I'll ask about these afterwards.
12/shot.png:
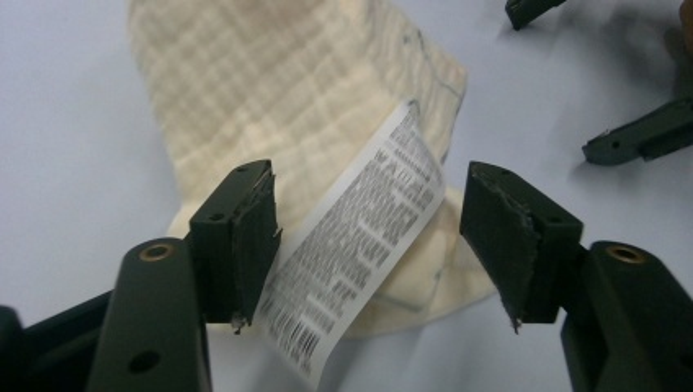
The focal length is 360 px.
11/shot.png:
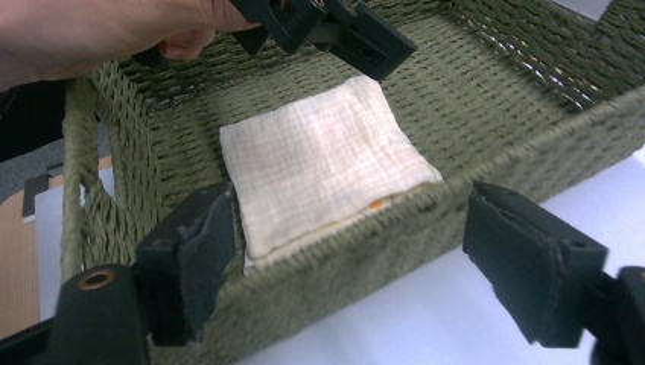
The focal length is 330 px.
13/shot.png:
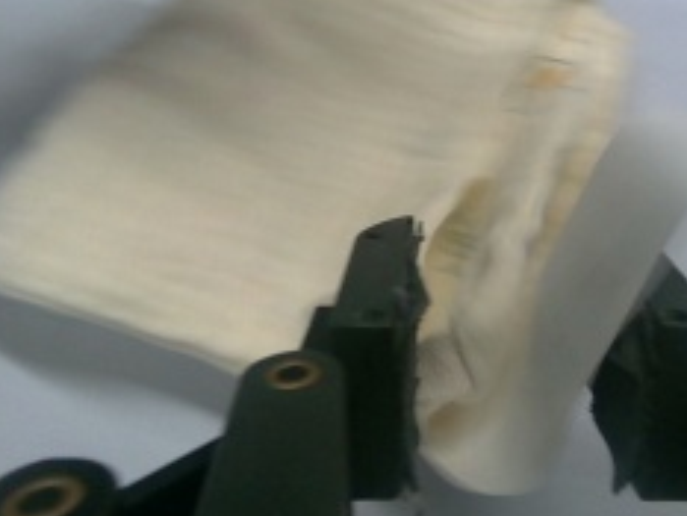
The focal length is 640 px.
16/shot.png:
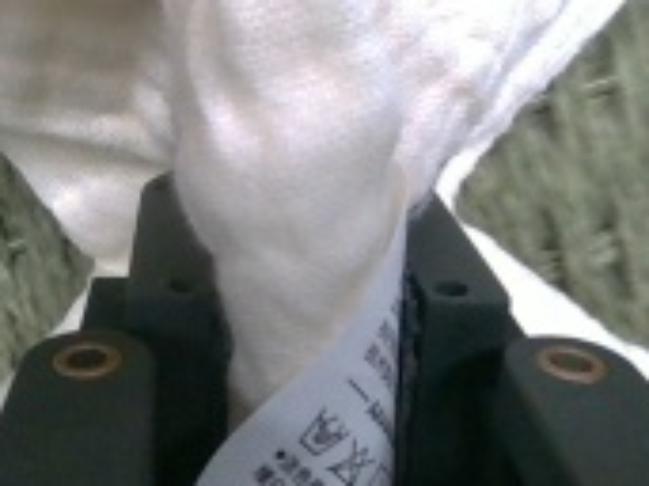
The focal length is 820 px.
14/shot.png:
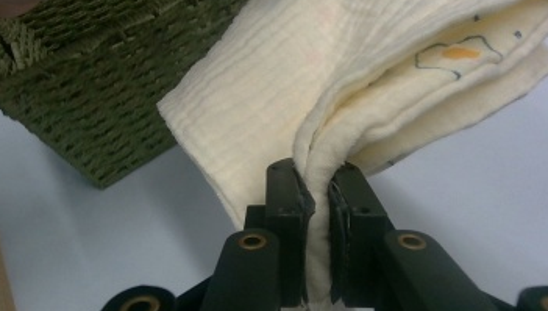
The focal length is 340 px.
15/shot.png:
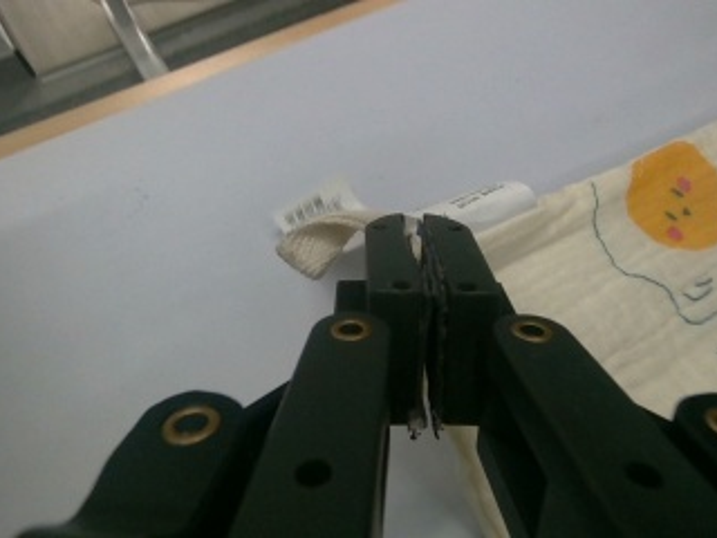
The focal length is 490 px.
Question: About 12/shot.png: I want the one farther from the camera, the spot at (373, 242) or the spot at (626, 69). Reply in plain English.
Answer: The spot at (626, 69) is deeper.

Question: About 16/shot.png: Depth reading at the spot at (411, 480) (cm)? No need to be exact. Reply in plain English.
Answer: I'd say 9 centimeters.

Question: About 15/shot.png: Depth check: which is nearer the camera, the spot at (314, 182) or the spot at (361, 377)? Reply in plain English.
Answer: The spot at (361, 377) is closest.

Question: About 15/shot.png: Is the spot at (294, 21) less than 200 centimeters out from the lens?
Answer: Yes.

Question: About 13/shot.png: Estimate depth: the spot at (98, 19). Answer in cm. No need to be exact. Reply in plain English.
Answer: The depth is 26 centimeters.

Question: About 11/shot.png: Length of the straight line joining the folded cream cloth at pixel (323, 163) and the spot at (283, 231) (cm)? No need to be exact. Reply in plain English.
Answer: ~6 centimeters

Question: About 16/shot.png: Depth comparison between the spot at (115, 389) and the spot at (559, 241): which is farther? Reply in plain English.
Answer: The more distant is the spot at (559, 241).

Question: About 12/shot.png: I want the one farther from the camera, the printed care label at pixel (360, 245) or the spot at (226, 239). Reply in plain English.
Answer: That's the printed care label at pixel (360, 245).

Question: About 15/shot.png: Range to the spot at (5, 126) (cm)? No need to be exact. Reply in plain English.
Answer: Approximately 115 centimeters.

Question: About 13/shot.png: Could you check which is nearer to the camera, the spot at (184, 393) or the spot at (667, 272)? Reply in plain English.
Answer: The spot at (667, 272) is nearer.

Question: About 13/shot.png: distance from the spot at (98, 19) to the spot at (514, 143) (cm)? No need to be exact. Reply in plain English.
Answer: About 18 centimeters, straight-line.

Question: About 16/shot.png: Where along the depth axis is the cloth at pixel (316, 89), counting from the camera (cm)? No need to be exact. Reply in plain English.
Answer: Maybe 8 centimeters.

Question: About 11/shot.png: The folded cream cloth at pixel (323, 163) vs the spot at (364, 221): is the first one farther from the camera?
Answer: Yes.

